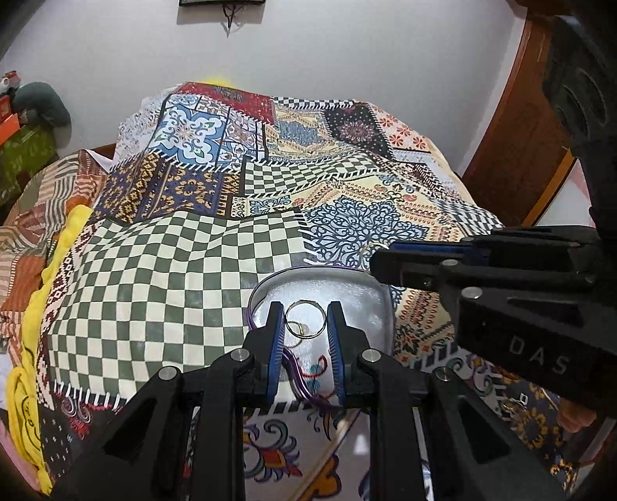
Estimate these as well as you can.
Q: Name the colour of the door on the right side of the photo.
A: Reddish brown
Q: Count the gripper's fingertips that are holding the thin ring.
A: There are two fingertips holding the ring.
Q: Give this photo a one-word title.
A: Patchwork
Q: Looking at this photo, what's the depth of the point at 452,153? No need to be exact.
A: 68 inches.
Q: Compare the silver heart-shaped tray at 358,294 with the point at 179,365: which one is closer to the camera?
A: The point at 179,365.
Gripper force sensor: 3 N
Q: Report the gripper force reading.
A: 3 N
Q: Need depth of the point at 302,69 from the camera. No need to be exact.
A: 40 inches.
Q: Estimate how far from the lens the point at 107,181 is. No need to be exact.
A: 11 inches.
